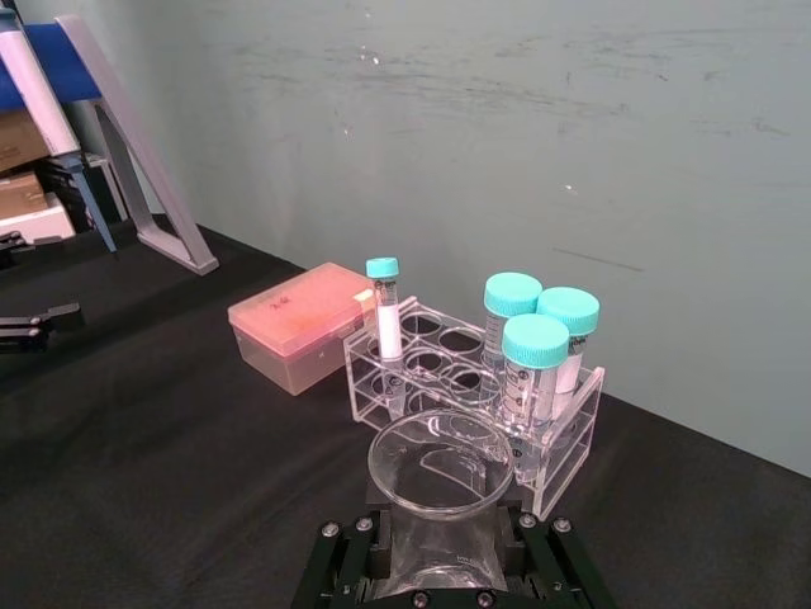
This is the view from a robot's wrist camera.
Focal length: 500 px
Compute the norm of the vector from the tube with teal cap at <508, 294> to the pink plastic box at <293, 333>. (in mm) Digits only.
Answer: 181
